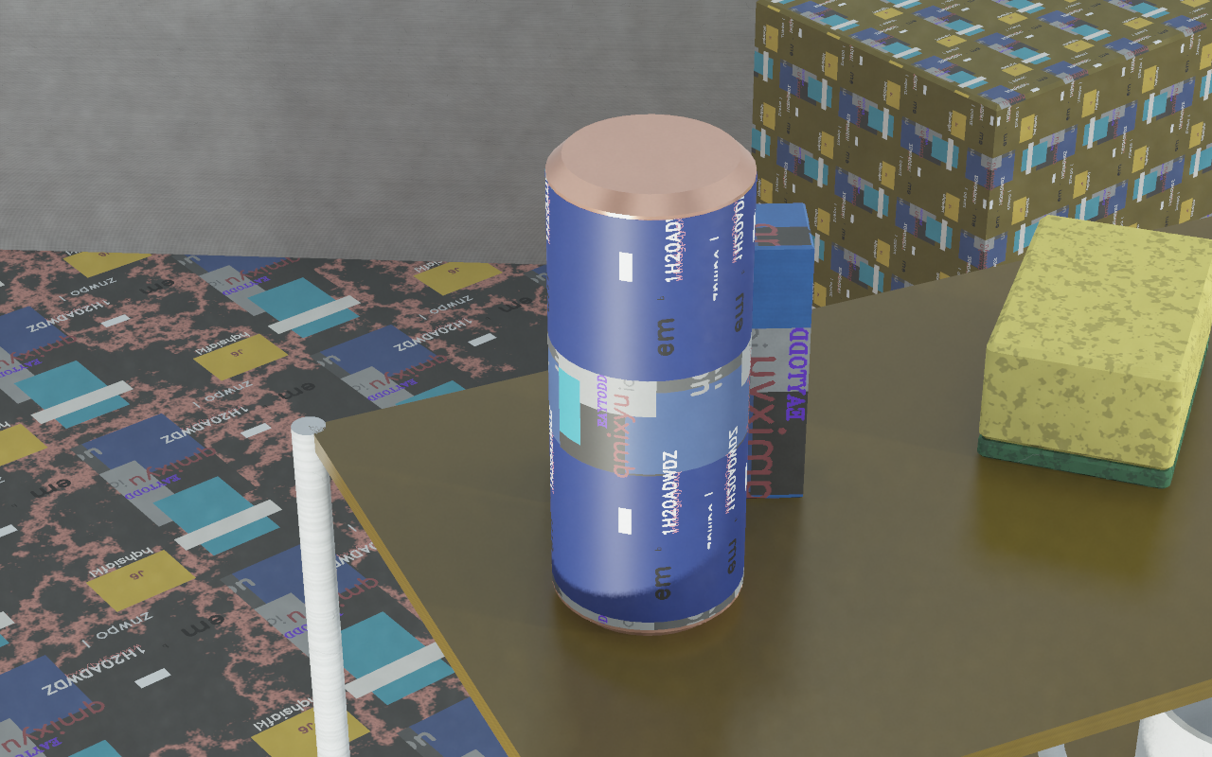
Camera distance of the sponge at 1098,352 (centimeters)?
72.1 cm.

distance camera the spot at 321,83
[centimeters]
351.2 cm.

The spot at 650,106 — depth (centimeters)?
349.9 cm.

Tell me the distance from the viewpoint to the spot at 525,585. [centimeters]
69.1 cm.

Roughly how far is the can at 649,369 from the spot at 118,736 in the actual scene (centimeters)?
221.2 cm.

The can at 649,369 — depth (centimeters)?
62.3 cm.

